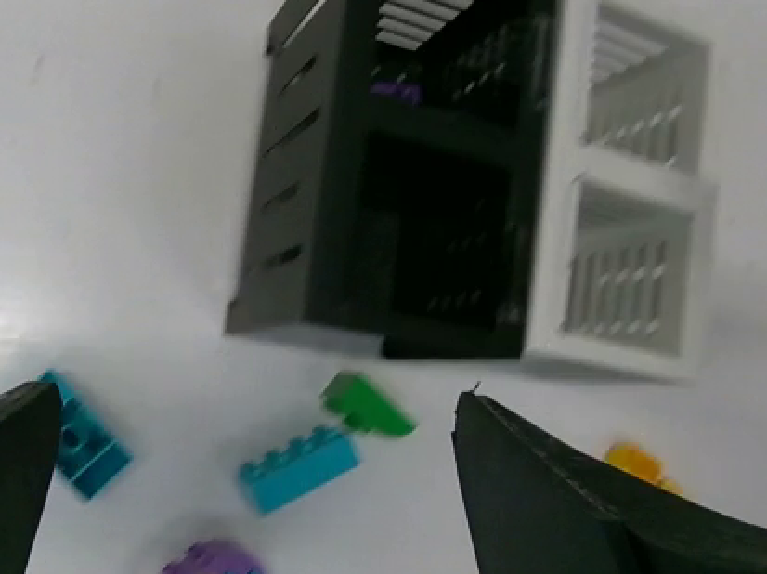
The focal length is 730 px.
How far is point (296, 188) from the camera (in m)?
0.338
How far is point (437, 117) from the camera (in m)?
0.319
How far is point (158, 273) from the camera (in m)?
0.406
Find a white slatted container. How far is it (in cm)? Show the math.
Location: (626, 208)
Edges: (611, 369), (649, 3)
Size in pixels = √((649 - 611)² + (369 - 3)²) = 368 px
Physical size ≈ 18.6 cm
Depth = focal length × physical size / size in pixels = 730 × 18.6 / 368 = 36.9 cm
